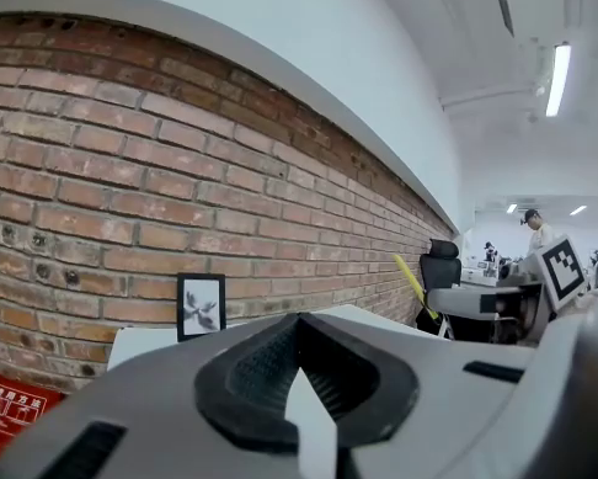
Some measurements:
**In this photo, does the spot at pixel (255, 140) lie less than 200 millimeters from the point the shot was taken from?
1. No
2. Yes**
1

**Tell me which of the spot at pixel (163, 202) and the spot at pixel (432, 197) is more distant from the lens.
1. the spot at pixel (432, 197)
2. the spot at pixel (163, 202)**
1

**In this picture, how far from the camera is the spot at pixel (442, 299)?
1. 168 millimeters
2. 323 millimeters
3. 87 millimeters**
1

**How long would a straight line from the spot at pixel (407, 127) to the spot at pixel (432, 197) be?
1. 1255 millimeters
2. 158 millimeters
3. 629 millimeters
4. 315 millimeters**
3

**Is it the spot at pixel (407, 127) or the spot at pixel (325, 161) that's closer to the camera?
1. the spot at pixel (407, 127)
2. the spot at pixel (325, 161)**
2

